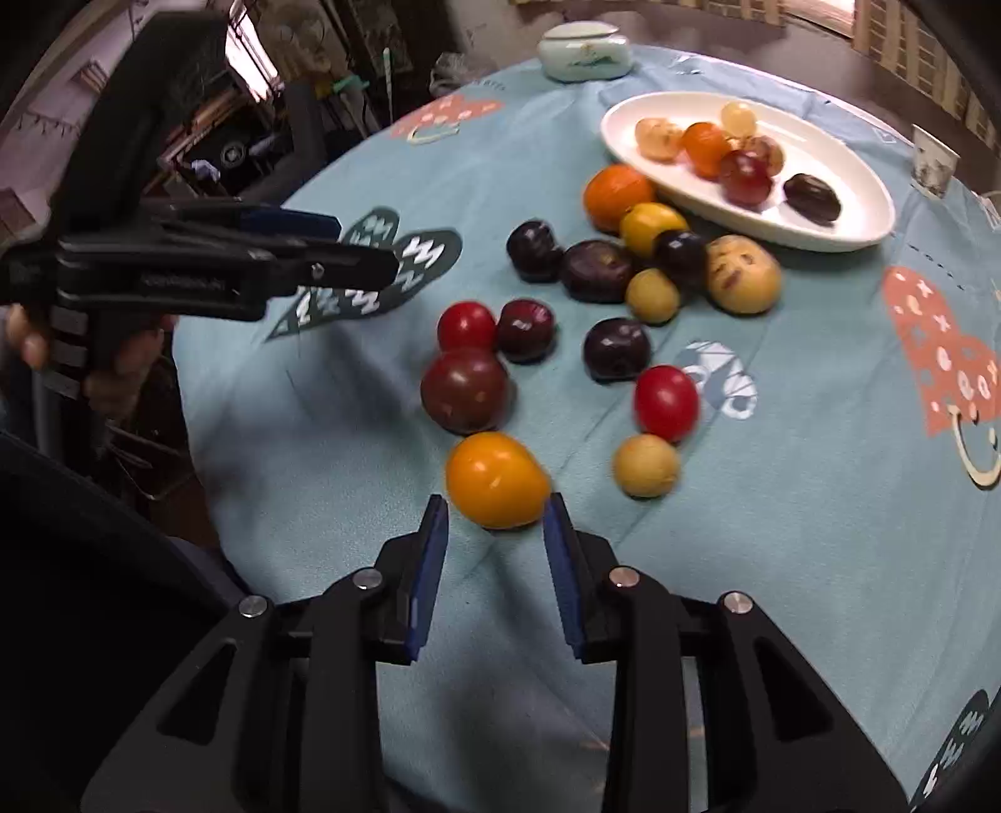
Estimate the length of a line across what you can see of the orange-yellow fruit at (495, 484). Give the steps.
Actual size ≈ 3.5 cm
Edge pixels: (467, 519), (526, 448)
Size in the image = sqrt((526 - 467)^2 + (519 - 448)^2) = 92 px
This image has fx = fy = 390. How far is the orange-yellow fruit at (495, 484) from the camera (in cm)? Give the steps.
Distance from the camera = focal length * actual size / size in the image = 390 * 3.5 / 92 = 14.8 cm
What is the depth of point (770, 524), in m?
0.126
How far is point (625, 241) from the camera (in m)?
0.191
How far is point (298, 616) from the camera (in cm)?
6.9
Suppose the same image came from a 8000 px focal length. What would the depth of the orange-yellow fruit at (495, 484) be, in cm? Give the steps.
Distance from the camera = focal length * actual size / size in the image = 8000 * 3.5 / 92 = 304.3 cm
